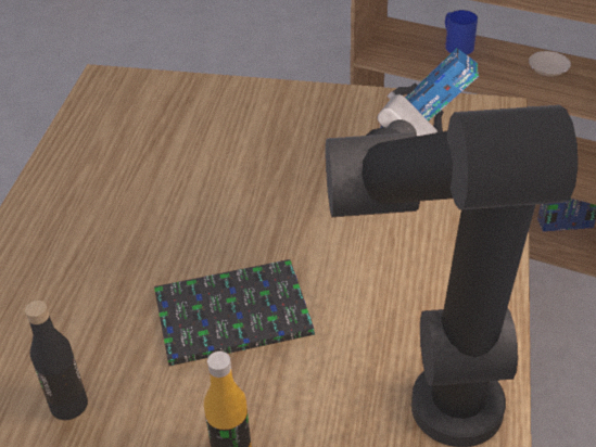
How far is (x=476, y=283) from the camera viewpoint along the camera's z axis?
3.685 ft

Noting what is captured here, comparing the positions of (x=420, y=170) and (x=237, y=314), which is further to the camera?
(x=237, y=314)

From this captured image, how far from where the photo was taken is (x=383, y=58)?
2.56 meters

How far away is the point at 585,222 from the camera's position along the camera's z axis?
2.79 m

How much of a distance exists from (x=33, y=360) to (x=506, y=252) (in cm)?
70.5

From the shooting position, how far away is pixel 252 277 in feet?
5.26

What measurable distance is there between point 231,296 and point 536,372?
1179 millimetres

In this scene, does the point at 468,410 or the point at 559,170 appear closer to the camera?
the point at 559,170

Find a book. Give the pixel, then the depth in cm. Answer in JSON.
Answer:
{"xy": [231, 311], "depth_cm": 154.6}

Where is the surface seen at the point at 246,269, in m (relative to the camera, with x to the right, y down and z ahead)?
(-0.091, 0.083, 1.618)

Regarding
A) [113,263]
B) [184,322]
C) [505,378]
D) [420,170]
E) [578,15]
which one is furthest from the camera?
[578,15]

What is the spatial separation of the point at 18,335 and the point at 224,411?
487mm

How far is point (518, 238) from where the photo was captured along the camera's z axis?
3.468 ft

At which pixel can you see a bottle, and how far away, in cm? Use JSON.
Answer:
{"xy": [227, 417], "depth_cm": 124.3}

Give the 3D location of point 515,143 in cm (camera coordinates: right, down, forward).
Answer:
(22.9, -8.4, 95.3)

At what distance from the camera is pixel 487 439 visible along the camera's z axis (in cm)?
136.1

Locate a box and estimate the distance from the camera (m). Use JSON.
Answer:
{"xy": [443, 84], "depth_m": 1.422}

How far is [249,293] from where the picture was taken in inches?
62.05

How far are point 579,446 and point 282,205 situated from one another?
1.07 m

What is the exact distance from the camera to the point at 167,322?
60.35 inches
